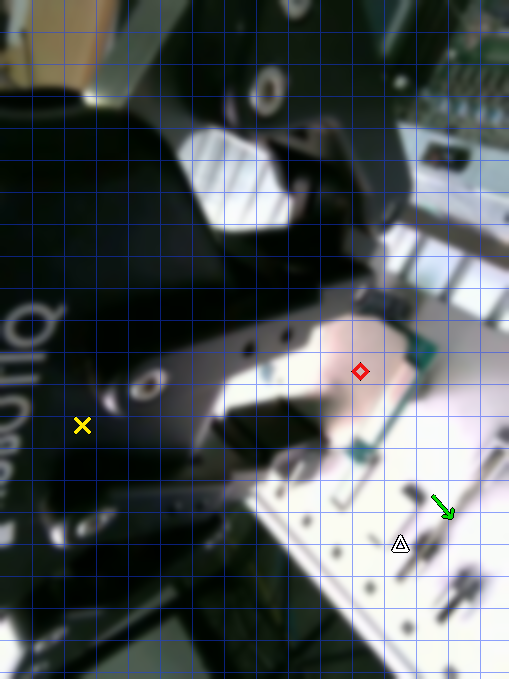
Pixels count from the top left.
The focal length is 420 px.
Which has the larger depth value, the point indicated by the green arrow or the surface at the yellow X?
point indicated by the green arrow
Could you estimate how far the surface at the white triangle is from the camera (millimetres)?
348
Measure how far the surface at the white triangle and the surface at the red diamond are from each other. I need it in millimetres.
274
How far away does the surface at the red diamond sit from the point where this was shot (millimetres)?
144
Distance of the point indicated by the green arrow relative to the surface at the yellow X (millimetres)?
332
